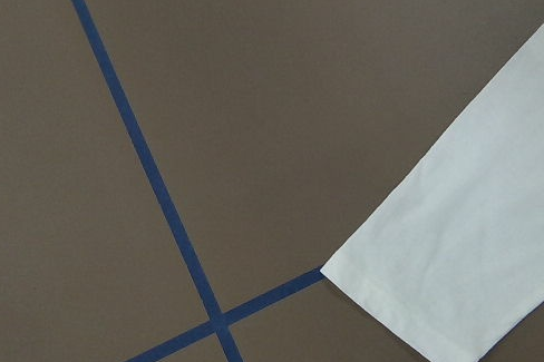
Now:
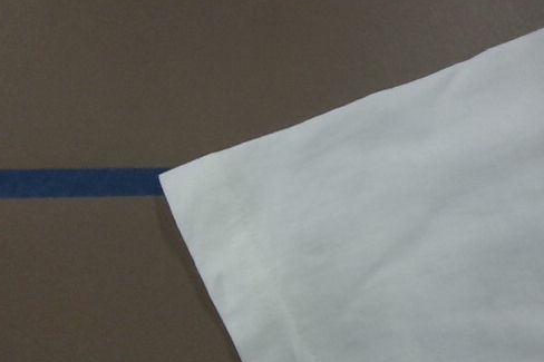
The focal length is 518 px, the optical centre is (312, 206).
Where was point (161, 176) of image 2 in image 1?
[321, 270]
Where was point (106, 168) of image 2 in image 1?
[297, 277]
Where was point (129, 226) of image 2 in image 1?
[319, 297]
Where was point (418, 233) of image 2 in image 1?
[437, 246]
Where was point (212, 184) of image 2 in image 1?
[343, 264]
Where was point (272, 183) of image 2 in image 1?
[367, 252]
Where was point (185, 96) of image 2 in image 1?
[313, 231]
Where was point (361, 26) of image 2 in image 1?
[371, 163]
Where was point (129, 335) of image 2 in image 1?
[341, 340]
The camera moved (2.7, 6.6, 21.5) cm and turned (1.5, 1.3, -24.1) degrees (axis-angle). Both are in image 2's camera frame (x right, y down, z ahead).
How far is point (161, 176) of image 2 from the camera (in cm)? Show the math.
Same point in image 1: (321, 270)
Lens distortion: small
Corrected for the turn = (321, 270) rotated by (-1.5, -1.3, 24.1) degrees = (280, 279)
Parallax in x = 280 - 161 = 119 px
Pixels from centre = 280 - 312 = -32 px
Depth = (focal length × move right - pixels from centre × move ahead) / parallax = (518 × 2.7 - (-32) × 21.5) / 119 = (1398.6 - (-688)) / 119 = 2086.6 / 119 = 17.5 cm
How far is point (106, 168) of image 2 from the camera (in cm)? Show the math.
Same point in image 1: (297, 277)
Lens distortion: small
Corrected for the turn = (297, 277) rotated by (-1.5, -1.3, 24.1) degrees = (255, 276)
Parallax in x = 255 - 106 = 149 px
Pixels from centre = 255 - 312 = -57 px
Depth = (focal length × move right - pixels from centre × move ahead) / parallax = (518 × 2.7 - (-57) × 21.5) / 149 = (1398.6 - (-1225.5)) / 149 = 2624.1 / 149 = 17.6 cm
